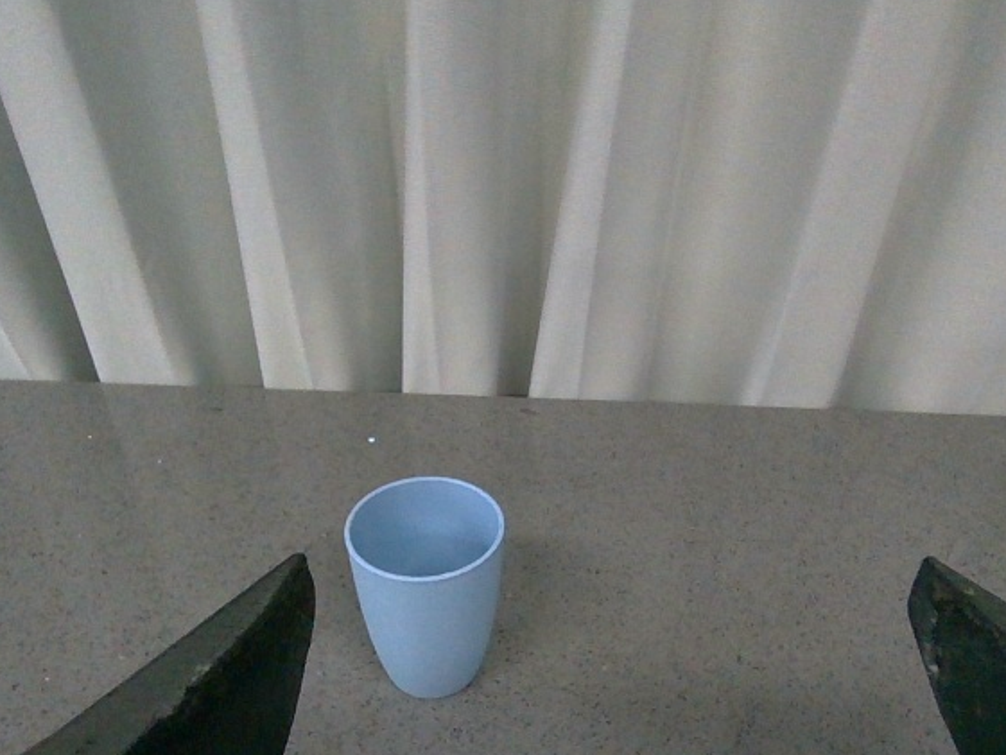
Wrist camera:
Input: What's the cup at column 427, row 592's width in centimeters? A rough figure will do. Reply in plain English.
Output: The physical width of the cup at column 427, row 592 comes out to 7 centimetres.
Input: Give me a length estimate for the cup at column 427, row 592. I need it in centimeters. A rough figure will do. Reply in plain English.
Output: The maximum extent of the cup at column 427, row 592 is roughly 12 centimetres.
